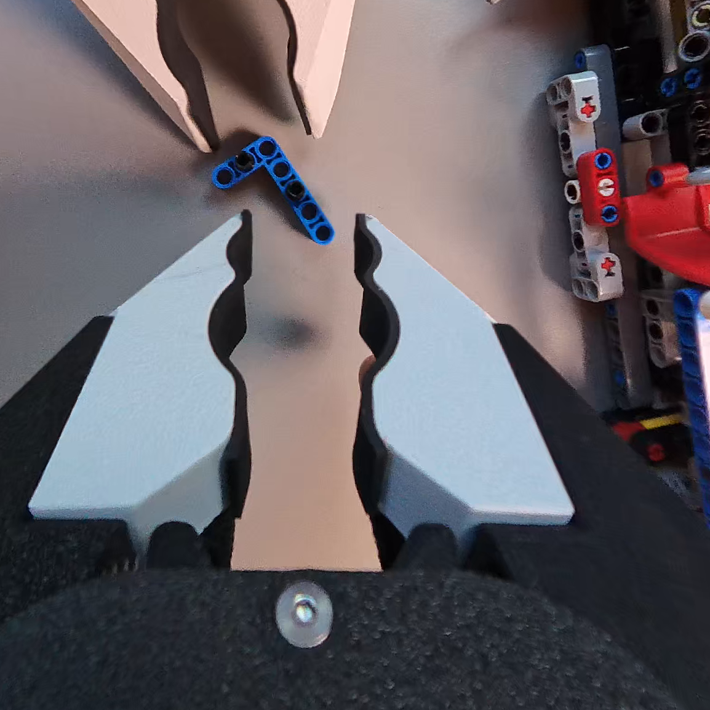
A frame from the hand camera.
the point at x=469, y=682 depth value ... 53 millimetres
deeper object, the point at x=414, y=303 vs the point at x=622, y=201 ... The point at x=622, y=201
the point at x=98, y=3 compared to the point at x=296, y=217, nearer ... The point at x=98, y=3
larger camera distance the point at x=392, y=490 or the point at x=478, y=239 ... The point at x=478, y=239
